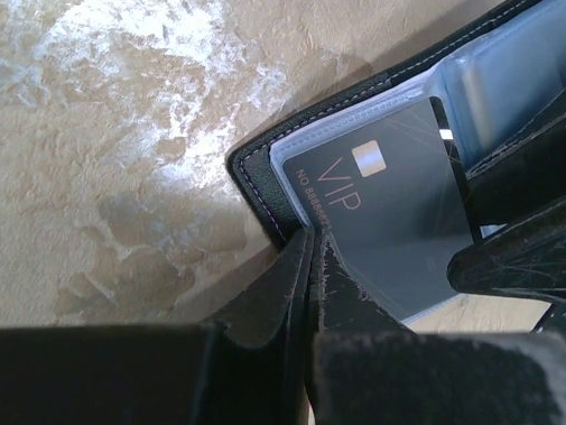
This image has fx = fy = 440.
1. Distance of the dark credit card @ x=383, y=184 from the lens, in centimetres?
14.7
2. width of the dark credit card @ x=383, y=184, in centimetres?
4.8
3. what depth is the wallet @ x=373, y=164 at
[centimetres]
14.4
